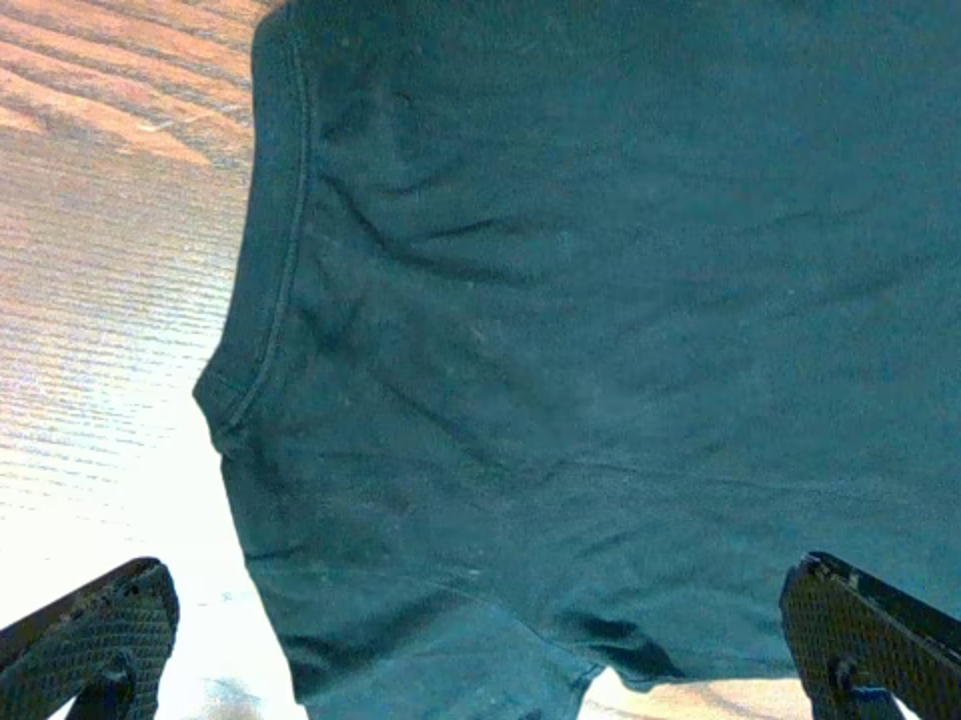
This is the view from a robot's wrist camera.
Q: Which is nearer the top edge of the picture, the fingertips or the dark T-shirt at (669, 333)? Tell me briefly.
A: The dark T-shirt at (669, 333) is nearer the top of the picture than the fingertips.
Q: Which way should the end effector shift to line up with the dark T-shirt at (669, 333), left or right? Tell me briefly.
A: The dark T-shirt? right.
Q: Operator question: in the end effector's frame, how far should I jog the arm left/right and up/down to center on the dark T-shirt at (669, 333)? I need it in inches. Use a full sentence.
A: The gripper should go 3.5 in to the right and 2.0 in down.
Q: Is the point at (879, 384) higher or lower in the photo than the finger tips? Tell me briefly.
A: In the photo, the point at (879, 384) appears higher than the finger tips.
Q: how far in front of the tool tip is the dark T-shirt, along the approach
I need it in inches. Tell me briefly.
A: 8.4 in or so.
